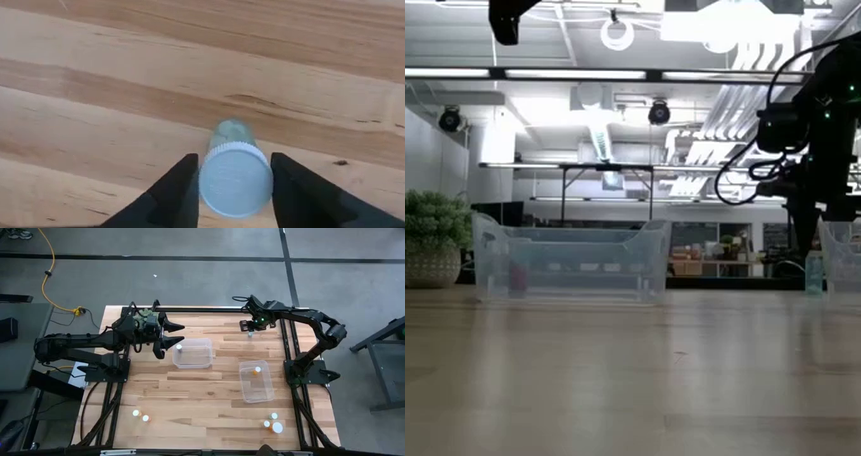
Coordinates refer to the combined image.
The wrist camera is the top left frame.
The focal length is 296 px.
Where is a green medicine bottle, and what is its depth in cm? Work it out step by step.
Location: (234, 174)
Endpoints: (200, 168), (270, 168)
Size in pixels = 270 − 200 = 70 px
True size ≈ 2.2 cm
Depth = focal length × true size ÷ size in pixels = 296 × 2.2 ÷ 70 = 9.3 cm
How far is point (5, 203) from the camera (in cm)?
18.2
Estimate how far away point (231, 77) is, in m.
0.159
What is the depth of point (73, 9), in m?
0.160
